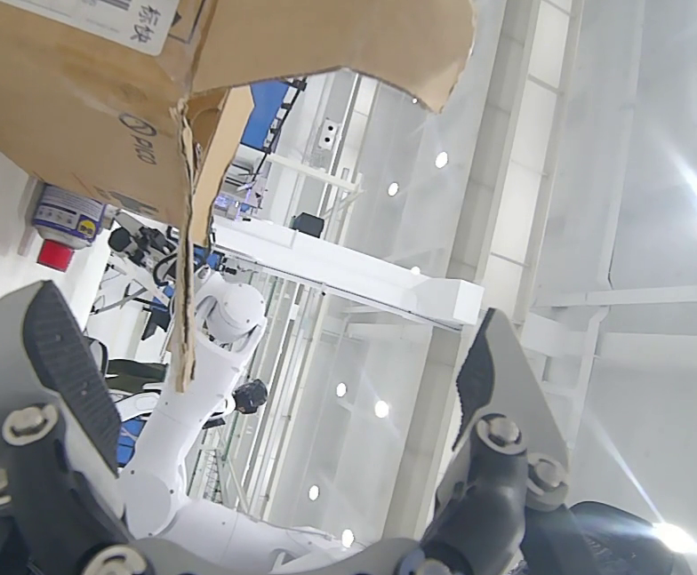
pixel (572,77) z distance from camera (feet): 18.3
pixel (251,0) camera distance (feet): 0.5
pixel (361,266) camera depth (feet): 18.1
direct distance pixel (361,266)–pixel (260,127) (feet): 7.4
camera range to pixel (623,456) (feet): 14.0
greater camera distance (pixel (607,53), pixel (351,137)): pixel (351,137)
